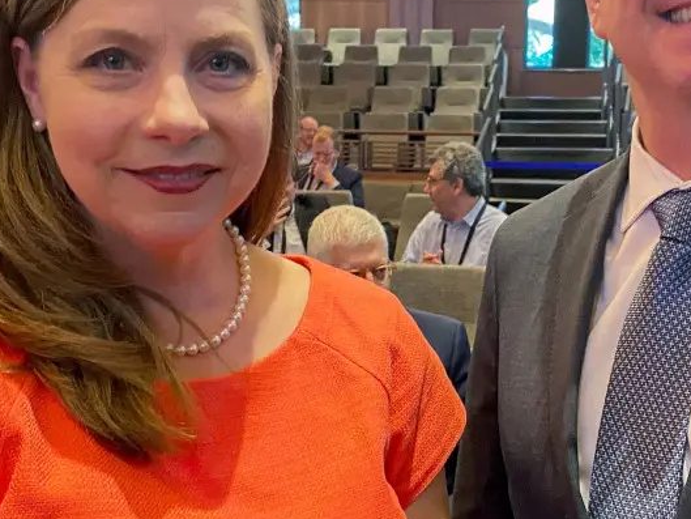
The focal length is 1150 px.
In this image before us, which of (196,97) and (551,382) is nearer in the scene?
(196,97)

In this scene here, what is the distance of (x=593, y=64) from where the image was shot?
47.0 feet

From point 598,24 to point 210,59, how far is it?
0.46 meters

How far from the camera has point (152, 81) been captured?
0.91 meters

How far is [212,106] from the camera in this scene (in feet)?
3.05

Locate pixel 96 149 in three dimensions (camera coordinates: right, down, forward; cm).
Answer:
(-19, -8, 91)

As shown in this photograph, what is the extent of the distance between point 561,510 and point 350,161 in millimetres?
8591

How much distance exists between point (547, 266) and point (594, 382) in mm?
162

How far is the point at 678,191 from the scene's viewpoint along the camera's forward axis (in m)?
1.13

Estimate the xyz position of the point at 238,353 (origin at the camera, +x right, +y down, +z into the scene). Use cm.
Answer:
(-9, 8, 103)

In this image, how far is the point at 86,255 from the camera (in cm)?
97

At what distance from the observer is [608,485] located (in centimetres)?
107

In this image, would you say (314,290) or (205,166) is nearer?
(205,166)

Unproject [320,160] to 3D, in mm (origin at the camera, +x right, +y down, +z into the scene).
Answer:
(-137, -571, 6701)

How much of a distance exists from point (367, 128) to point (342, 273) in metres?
8.57

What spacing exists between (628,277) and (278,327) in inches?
14.5

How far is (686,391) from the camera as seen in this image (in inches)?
41.3

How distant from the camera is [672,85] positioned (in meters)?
1.07

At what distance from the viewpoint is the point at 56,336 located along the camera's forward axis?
2.98 ft

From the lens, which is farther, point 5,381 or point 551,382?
point 551,382

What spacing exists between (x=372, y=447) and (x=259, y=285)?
0.19 m
